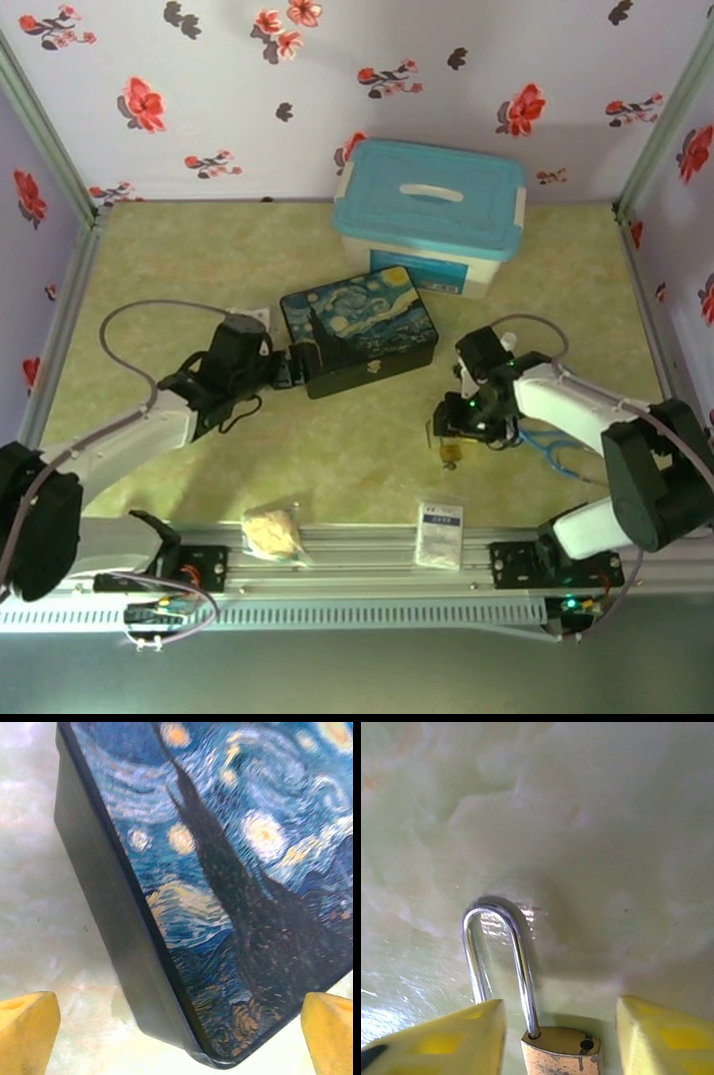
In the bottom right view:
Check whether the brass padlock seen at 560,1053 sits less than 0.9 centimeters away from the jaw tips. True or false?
false
